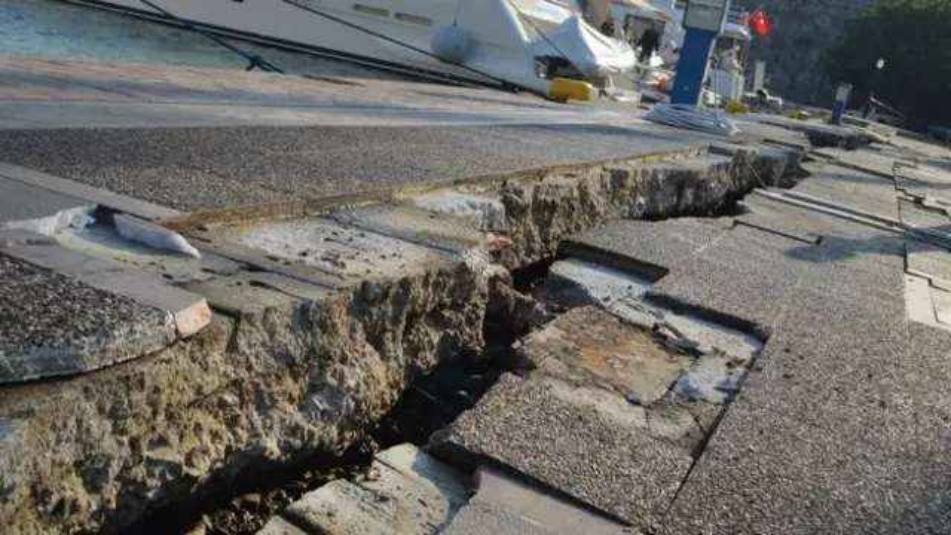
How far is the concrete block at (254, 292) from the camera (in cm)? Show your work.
Opposite edges: (179, 285), (330, 291)
Physical size ≈ 35.0 cm
Size in pixels = √((330 - 179)² + (291 - 285)²) = 151 px
Focal length ≈ 910 px
Distance from the camera = focal length × physical size / size in pixels = 910 × 35.0 / 151 = 210.9 cm
